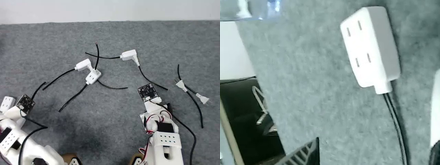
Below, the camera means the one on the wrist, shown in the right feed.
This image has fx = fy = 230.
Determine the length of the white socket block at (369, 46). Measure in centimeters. roughly 5.8 cm
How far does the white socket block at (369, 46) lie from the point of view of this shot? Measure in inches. roughly 5.9 in
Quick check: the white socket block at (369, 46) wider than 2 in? no
